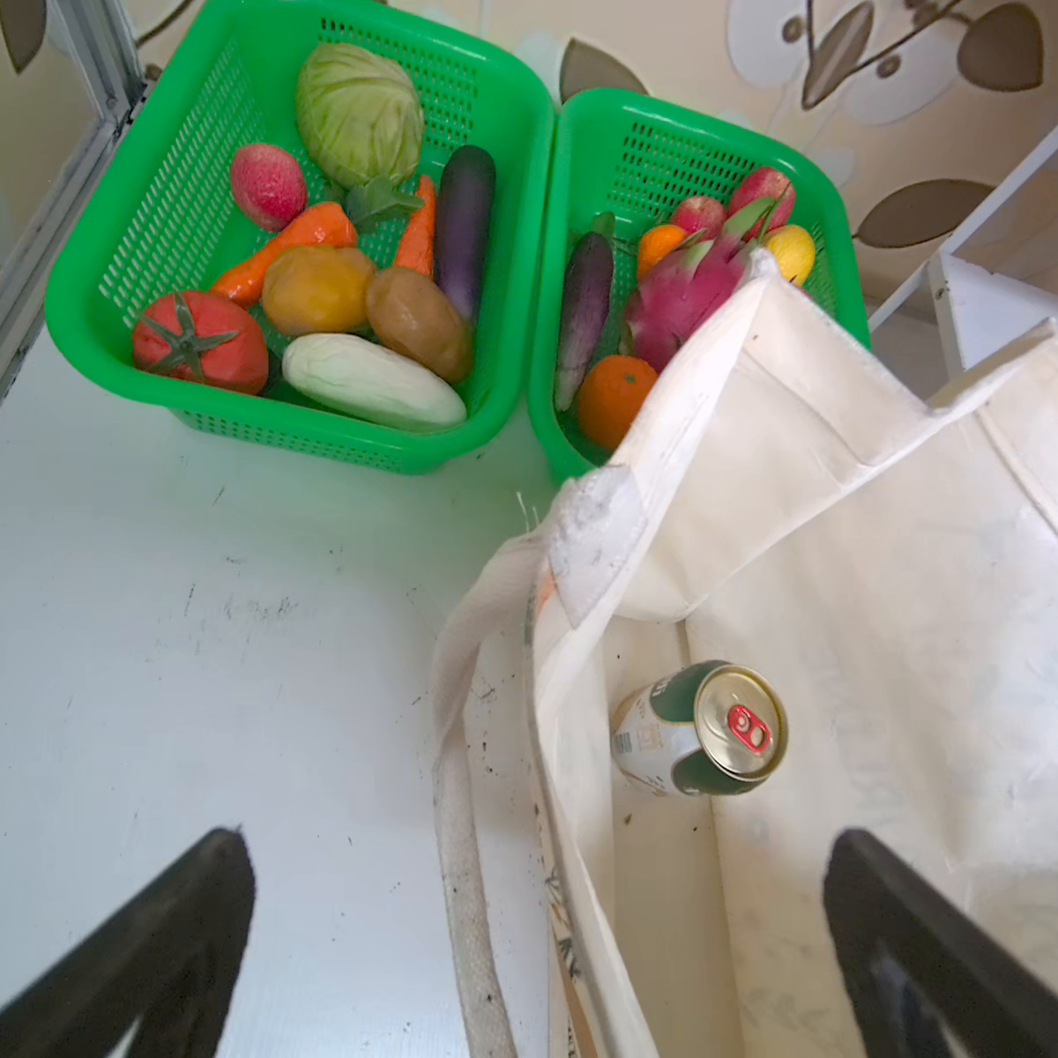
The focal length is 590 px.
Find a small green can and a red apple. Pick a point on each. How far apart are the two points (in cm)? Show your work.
Small green can: pixel (698, 729), depth ≈ 29.7 cm
Red apple: pixel (270, 189), depth ≈ 44.0 cm
Gap in the image plane ≈ 43.5 cm
Depth gap = 44.0 − 29.7 = 14.3 cm
Total distance = √(gap in the image plane² + depth gap²) = √(43.5² + 14.3²) = 45.8 cm
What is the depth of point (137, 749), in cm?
33.3
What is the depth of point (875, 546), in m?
0.272
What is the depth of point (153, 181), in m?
0.376
